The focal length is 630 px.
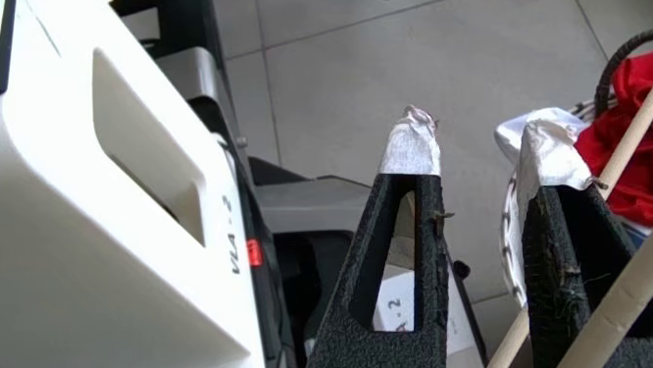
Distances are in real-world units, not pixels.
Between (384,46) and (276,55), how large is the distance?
219 millimetres

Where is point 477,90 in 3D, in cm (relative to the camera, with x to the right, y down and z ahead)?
(26.8, -16.6, 110.7)

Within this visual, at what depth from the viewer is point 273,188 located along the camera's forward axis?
0.837 meters

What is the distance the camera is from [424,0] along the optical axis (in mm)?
1241

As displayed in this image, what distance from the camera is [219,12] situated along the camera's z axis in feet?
4.547

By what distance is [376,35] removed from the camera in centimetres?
123.4

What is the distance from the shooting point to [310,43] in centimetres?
126.9

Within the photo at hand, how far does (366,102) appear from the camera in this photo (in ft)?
3.821

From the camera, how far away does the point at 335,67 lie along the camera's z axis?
1223 millimetres

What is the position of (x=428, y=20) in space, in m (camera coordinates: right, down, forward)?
(0.199, -0.317, 1.213)

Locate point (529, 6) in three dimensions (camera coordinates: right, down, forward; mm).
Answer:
(384, -337, 1159)

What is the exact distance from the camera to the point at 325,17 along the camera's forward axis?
1295mm

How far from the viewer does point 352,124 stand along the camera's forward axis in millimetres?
1149
